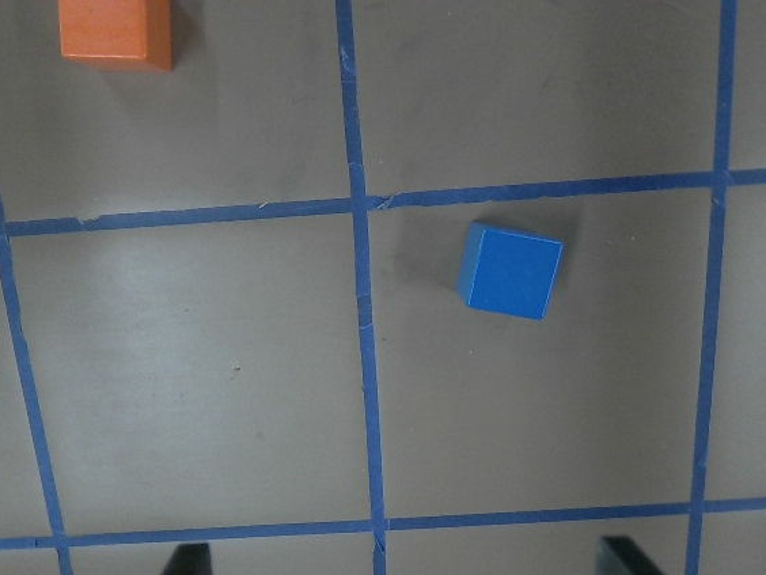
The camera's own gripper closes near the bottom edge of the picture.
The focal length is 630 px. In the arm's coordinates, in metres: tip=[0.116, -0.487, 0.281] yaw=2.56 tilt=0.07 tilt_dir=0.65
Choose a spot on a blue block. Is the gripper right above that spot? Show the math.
Blue block: at (508, 265)
Where the gripper would land: (379, 338)
Gap right in the image ≈ 0.077 m
Gap up in the image ≈ 0.053 m
Image right, in the arm's axes = (cos(yaw), sin(yaw)) = (cos(2.56), sin(2.56)) = (-0.836, 0.549)
Image up, in the arm's axes = (-sin(yaw), cos(yaw)) = (-0.549, -0.836)
Move = gap right × image right + gap up × image up = 0.077 × (-0.836, 0.549) + 0.053 × (-0.549, -0.836) = (-0.093, -0.002) m
Target = tip + move = (0.116, -0.487) + (-0.093, -0.002) = (0.023, -0.489) m
Distance to move = √((-0.093)² + (-0.002)²) = 0.093 m
Lined up (within 0.02 m)? 0.093 ≥ 0.02, so no
